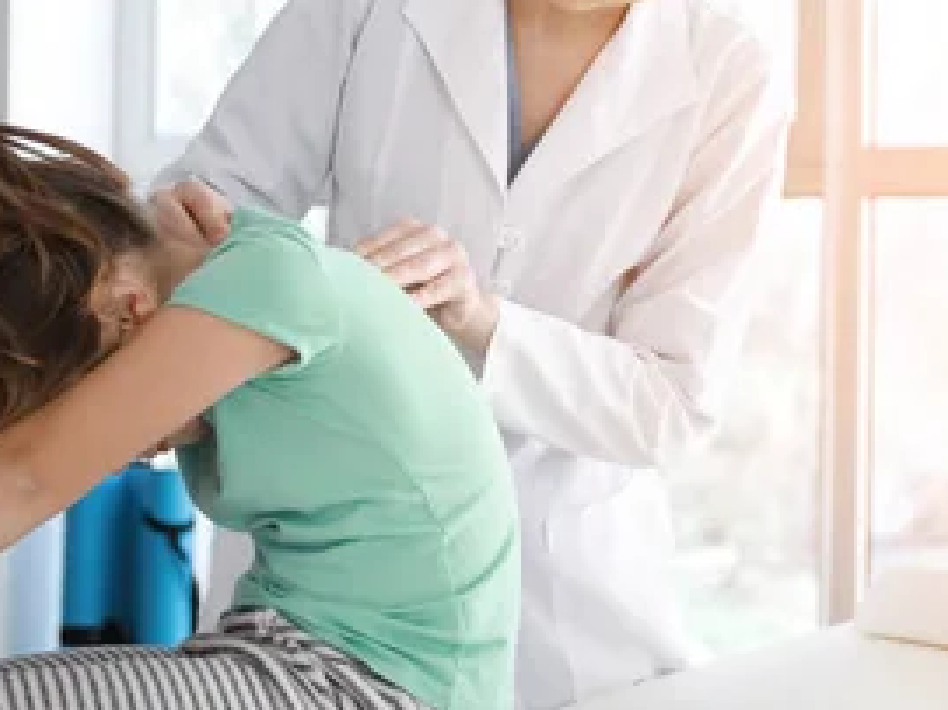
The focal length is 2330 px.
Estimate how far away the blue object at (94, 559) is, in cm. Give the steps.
Edges: (106, 479), (93, 643)
Real size ≈ 23.4 cm
Size in pixels = √((106 - 93)² + (643 - 479)²) = 165 px
Distance = focal length × real size / size in pixels = 2330 × 23.4 / 165 = 330.4 cm
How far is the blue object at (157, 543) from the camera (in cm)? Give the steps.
Edges: (158, 464), (157, 645)
Real size ≈ 25.7 cm
Size in pixels = √((158 - 157)² + (645 - 464)²) = 181 px
Distance = focal length × real size / size in pixels = 2330 × 25.7 / 181 = 330.8 cm
